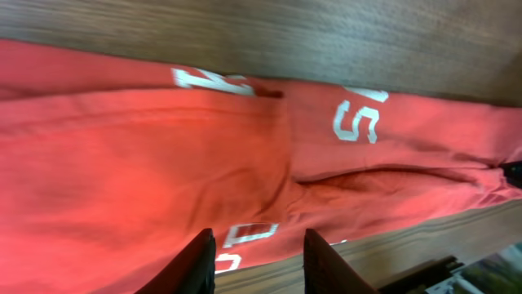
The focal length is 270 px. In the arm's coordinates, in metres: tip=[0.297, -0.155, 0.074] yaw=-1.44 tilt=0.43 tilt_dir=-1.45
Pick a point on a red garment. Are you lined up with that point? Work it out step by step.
Red garment: at (143, 160)
Going straight down, the gripper lands at: (205, 151)
Offset right in the image ≈ -0.034 m
Offset up in the image ≈ 0.000 m
Image right, in the arm's axes = (cos(yaw), sin(yaw)) = (cos(-1.44), sin(-1.44)) = (0.130, -0.991)
Image up, in the arm's axes = (-sin(yaw), cos(yaw)) = (0.991, 0.130)
Move = offset right × image right + offset up × image up = -0.034 × (0.130, -0.991) + 0.000 × (0.991, 0.130) = (-0.004, 0.034) m
Target = tip + move = (0.297, -0.155) + (-0.004, 0.034) = (0.293, -0.121) m
Distance to move = √((-0.004)² + 0.034²) = 0.034 m
Lined up (within 0.02 m)? 0.034 ≥ 0.02, so no
